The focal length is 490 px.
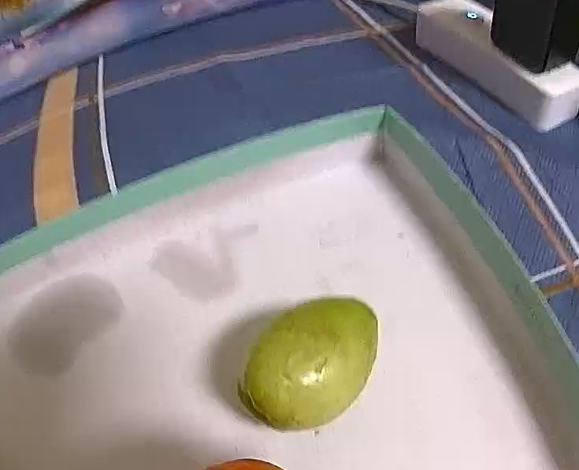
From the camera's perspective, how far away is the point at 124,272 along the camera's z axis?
21.0cm

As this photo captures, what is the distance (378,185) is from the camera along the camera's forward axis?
228 mm

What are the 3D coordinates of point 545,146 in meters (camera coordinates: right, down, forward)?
(0.144, -0.058, 0.246)

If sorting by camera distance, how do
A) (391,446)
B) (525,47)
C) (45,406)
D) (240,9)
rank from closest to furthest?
(391,446) < (45,406) < (525,47) < (240,9)

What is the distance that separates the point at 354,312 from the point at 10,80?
344 millimetres

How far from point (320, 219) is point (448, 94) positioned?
0.130m

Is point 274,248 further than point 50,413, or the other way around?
point 274,248

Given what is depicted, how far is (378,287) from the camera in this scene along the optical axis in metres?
0.193

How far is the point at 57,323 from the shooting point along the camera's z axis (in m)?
0.197

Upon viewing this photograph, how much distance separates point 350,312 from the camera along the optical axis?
15.3cm

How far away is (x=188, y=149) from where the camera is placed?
0.830 ft

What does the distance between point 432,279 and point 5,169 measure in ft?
0.845

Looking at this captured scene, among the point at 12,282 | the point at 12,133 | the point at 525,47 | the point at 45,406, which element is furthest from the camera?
the point at 12,133

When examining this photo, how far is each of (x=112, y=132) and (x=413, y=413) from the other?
0.224 metres

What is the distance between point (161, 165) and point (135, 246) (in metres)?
0.051

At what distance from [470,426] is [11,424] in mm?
185

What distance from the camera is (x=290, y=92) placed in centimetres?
28.2

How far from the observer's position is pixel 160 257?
0.214 meters

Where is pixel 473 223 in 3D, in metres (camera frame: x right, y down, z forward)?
(0.073, -0.008, 0.183)

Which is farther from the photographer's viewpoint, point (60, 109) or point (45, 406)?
point (60, 109)

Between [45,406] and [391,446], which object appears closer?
[391,446]

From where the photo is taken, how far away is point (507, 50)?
253 millimetres

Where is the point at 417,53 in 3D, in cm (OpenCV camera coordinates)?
(8.7, -12.7, 30.8)
